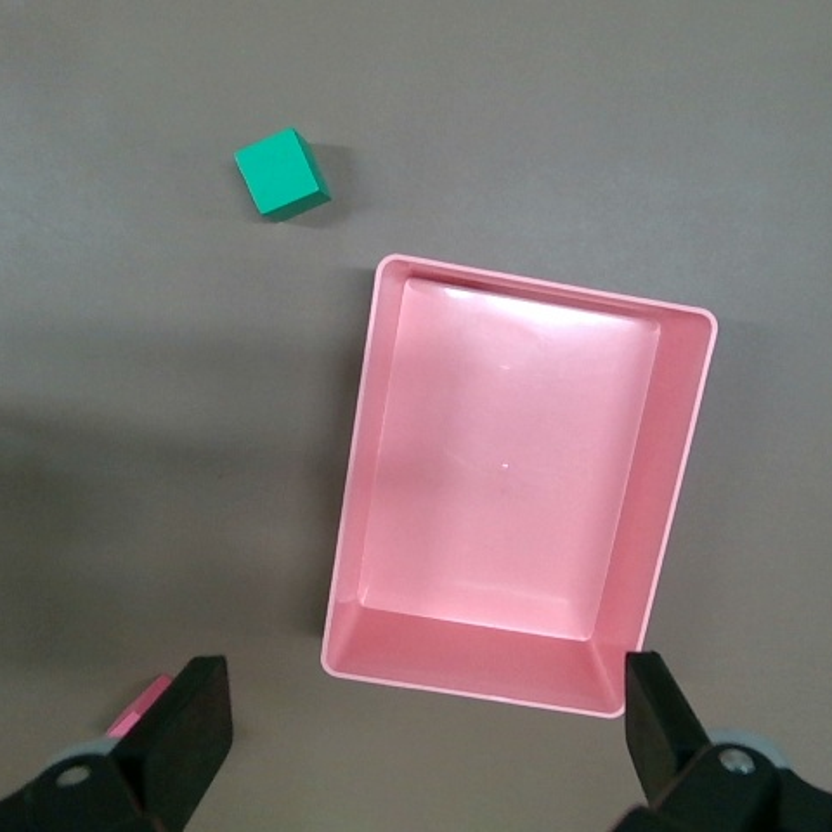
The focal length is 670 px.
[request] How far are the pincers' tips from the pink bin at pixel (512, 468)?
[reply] ~16.8 in
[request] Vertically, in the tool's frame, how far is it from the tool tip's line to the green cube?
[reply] 7.9 in up
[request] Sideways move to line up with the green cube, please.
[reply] 5.0 in left
